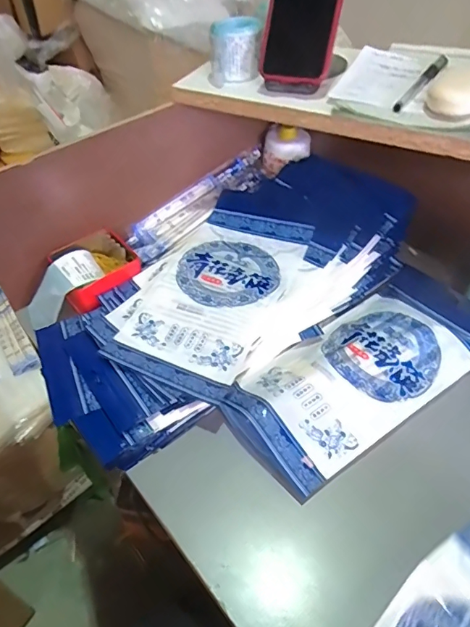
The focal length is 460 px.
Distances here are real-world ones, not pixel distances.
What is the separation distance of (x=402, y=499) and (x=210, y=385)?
0.866 ft

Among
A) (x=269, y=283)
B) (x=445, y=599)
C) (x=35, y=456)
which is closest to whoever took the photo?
(x=445, y=599)

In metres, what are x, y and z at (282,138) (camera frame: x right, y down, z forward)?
(0.071, -0.261, 0.724)

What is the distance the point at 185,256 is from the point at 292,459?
0.969 feet

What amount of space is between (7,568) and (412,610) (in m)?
0.874

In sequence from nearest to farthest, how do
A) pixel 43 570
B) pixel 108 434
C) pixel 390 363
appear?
pixel 108 434 < pixel 390 363 < pixel 43 570

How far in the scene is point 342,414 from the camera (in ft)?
1.508

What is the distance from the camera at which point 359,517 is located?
0.526 metres

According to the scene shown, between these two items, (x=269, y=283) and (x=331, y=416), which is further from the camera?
(x=269, y=283)

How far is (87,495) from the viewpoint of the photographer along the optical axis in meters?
0.980

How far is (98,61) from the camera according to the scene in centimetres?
148.4

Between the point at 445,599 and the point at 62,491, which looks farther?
the point at 62,491

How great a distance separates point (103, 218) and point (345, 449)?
0.461 metres

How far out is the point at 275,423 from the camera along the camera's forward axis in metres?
0.447

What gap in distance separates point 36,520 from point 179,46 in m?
1.154

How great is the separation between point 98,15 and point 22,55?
30.5 centimetres

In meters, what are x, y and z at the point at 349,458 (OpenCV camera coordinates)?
(0.110, 0.140, 0.441)

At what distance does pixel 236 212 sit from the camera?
666 mm

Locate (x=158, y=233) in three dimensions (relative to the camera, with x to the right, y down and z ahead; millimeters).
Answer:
(-112, -115, 678)

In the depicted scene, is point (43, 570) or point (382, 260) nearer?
point (382, 260)

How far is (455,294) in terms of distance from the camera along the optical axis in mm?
568

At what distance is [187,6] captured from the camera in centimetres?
109.9

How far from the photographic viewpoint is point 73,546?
0.916 m
